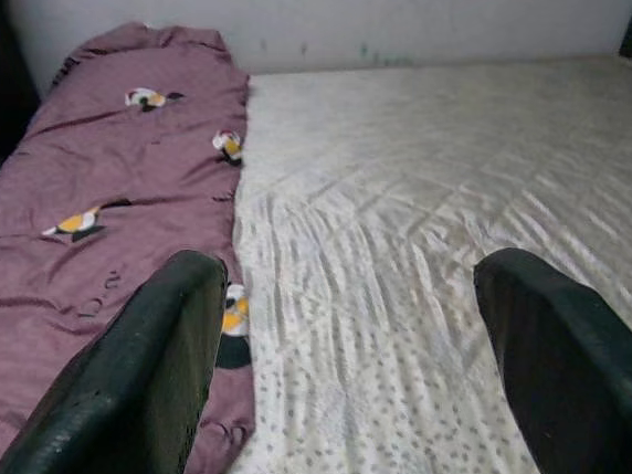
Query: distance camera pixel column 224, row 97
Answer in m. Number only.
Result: 1.104
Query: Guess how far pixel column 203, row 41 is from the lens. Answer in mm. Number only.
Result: 1241
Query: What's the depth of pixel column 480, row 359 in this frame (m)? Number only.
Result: 0.533
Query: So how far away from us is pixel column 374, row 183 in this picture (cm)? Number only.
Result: 85.1
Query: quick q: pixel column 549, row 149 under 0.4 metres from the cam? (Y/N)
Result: N
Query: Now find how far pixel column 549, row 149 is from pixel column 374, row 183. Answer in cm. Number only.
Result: 40.9
